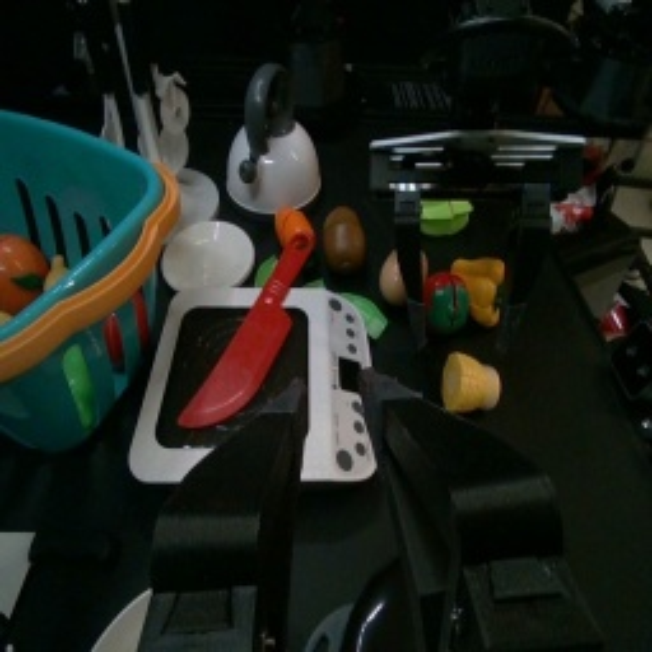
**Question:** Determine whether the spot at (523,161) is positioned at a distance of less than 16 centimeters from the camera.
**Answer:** nope

